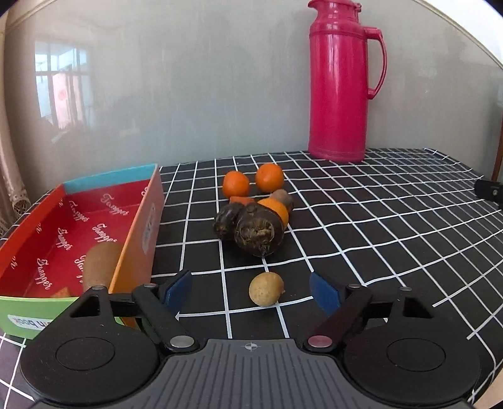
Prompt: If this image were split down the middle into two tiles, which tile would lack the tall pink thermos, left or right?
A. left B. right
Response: A. left

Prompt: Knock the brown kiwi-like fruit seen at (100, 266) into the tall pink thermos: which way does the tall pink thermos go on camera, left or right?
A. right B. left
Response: A. right

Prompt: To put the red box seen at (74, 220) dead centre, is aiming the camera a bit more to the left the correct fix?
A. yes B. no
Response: A. yes

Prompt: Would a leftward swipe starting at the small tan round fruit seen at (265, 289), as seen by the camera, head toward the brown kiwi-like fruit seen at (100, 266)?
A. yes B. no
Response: A. yes

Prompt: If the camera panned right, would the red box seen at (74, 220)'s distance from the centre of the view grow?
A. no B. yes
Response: B. yes

